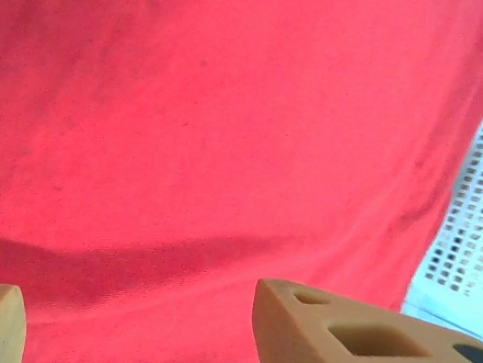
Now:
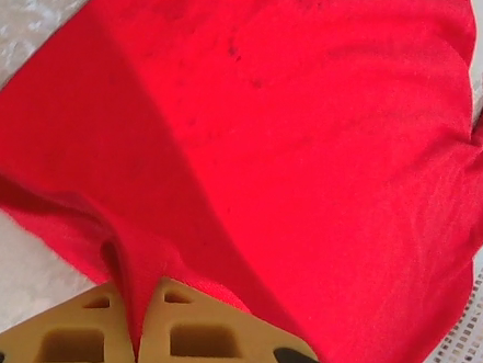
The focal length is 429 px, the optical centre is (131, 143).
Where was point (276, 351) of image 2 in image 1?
on the gripper
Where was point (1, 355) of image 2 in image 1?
on the gripper
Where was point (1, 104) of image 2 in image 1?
out of view
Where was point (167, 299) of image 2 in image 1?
on the gripper
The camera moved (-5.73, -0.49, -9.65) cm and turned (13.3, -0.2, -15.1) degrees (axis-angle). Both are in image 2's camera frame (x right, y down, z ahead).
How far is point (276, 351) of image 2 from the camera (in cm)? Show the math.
In image 1: it moves with the camera, so can't triangulate
Depth ≈ 6.2 cm
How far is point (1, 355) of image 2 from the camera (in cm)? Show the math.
In image 1: it moves with the camera, so can't triangulate
Depth ≈ 6.3 cm
